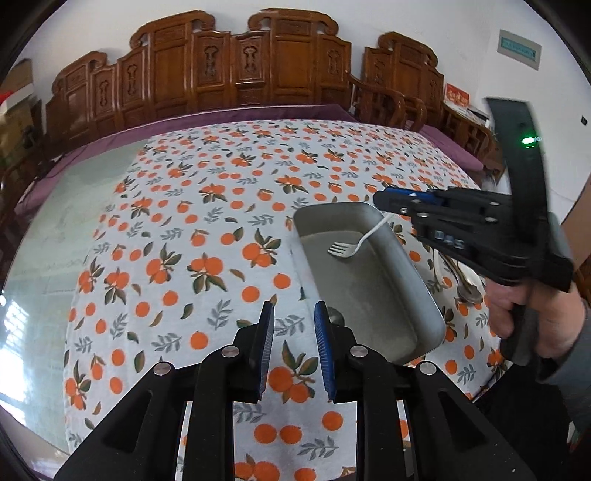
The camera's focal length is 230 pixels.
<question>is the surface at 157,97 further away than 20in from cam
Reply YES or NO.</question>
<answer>YES</answer>
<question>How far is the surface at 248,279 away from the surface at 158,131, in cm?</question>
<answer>approx. 104.0cm</answer>
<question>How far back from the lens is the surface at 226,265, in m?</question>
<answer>approx. 0.282m</answer>
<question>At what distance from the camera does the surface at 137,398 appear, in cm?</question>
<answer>approx. 4.8cm</answer>
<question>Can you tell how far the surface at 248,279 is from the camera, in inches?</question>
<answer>approx. 10.7in</answer>
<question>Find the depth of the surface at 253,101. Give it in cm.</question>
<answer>approx. 106.3cm</answer>
